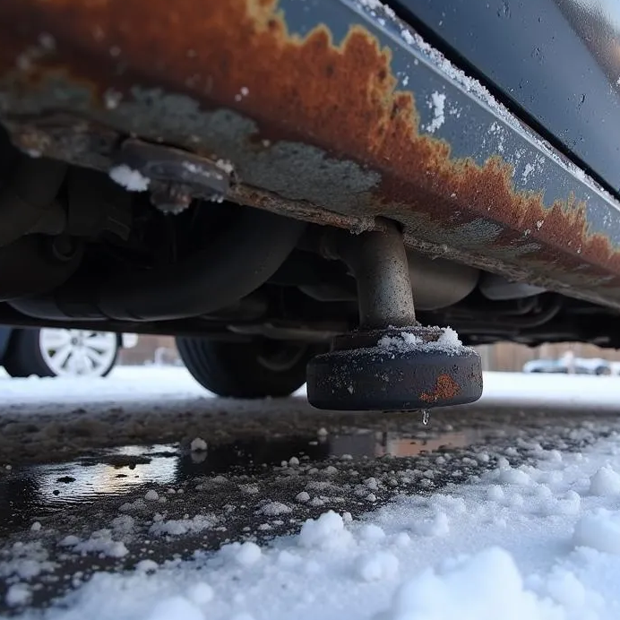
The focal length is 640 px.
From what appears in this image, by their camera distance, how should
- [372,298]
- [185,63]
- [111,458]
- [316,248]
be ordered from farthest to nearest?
[111,458] > [316,248] > [372,298] > [185,63]

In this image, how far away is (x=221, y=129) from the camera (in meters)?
0.61

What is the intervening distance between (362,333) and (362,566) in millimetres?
393

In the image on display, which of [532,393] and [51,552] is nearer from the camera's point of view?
[51,552]

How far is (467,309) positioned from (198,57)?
159cm

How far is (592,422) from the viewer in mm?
2180

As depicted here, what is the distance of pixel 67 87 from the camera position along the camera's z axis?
0.53 m

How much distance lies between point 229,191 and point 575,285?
877 mm

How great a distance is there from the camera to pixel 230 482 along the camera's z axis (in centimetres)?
120

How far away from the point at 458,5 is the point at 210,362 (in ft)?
8.23

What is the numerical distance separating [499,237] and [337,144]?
399mm

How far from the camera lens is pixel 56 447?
66.2 inches

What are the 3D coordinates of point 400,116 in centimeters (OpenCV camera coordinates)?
(10, -21, 71)

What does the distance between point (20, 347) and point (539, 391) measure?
12.8 ft

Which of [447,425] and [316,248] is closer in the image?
[316,248]

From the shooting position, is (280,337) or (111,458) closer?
(111,458)

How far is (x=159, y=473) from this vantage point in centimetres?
131

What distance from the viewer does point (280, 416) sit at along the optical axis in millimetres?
2360

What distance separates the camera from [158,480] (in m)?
1.23

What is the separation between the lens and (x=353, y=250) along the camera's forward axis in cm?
103

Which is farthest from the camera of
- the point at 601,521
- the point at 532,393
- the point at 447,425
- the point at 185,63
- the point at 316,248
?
the point at 532,393

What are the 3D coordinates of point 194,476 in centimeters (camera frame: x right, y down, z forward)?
(-23, 33, 127)

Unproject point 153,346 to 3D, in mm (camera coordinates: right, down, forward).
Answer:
(-5580, 1317, 23214)
